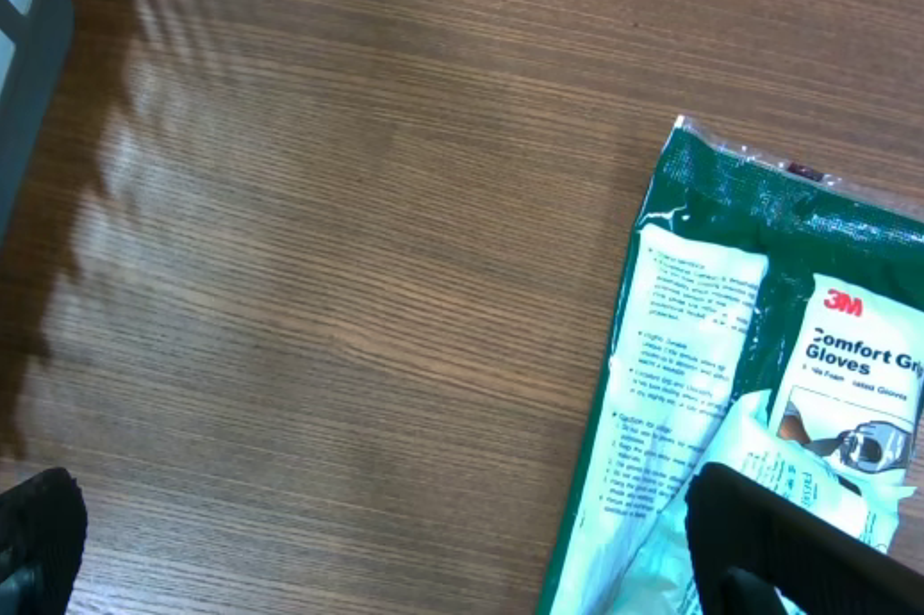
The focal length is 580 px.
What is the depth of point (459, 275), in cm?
24.3
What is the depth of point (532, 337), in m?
0.241
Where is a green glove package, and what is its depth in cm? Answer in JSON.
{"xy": [783, 303], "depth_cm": 23.1}
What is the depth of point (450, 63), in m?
0.250
